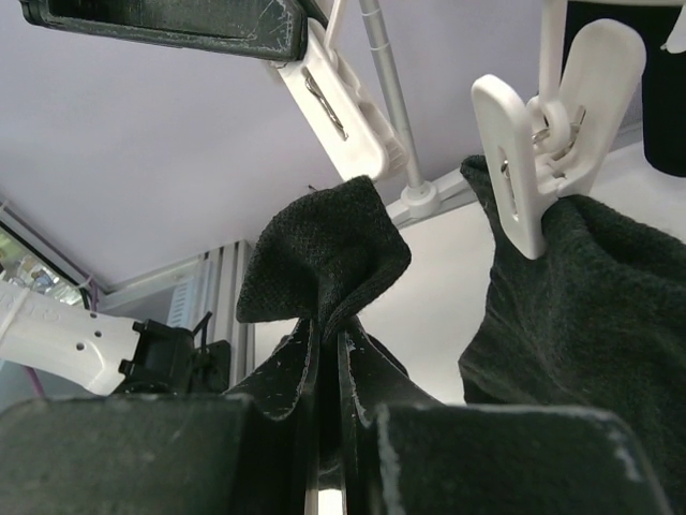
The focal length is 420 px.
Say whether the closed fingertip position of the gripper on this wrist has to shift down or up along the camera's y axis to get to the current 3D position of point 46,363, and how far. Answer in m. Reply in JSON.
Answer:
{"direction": "down", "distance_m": 0.072}

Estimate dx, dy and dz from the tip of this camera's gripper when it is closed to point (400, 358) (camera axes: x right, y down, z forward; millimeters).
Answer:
(70, 92, 334)

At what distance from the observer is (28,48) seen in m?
0.495

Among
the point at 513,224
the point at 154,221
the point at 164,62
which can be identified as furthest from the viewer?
the point at 154,221

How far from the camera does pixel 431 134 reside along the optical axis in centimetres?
63.1

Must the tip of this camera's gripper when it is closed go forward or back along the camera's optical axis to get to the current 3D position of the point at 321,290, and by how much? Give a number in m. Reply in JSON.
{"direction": "back", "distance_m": 0.024}

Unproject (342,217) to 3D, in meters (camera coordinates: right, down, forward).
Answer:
(0.000, -0.012, 0.120)

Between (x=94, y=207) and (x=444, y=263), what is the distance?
0.540 m

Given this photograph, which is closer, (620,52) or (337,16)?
(620,52)

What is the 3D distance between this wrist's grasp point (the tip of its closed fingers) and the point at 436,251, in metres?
0.444

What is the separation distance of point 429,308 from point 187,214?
0.421 m

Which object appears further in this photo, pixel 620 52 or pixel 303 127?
pixel 303 127

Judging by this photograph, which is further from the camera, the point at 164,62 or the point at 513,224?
the point at 164,62

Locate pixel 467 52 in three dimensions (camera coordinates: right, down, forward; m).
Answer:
(0.167, -0.279, 0.556)

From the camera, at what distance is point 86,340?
0.384 meters

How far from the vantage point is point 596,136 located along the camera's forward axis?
0.084 metres

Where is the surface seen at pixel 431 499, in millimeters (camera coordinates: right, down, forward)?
(6, 17, 30)

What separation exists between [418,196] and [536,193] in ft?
1.826

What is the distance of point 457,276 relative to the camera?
1.745 feet

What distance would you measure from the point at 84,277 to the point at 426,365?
2.033 feet

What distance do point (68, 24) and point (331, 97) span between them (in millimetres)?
87

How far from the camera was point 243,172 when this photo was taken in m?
0.644

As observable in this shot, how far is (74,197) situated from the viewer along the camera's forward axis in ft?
2.095

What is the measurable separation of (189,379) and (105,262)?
39.2cm

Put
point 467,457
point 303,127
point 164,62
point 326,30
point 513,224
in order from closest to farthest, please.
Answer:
1. point 467,457
2. point 513,224
3. point 326,30
4. point 164,62
5. point 303,127

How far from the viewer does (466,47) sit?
0.553 m

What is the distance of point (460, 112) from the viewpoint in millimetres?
614
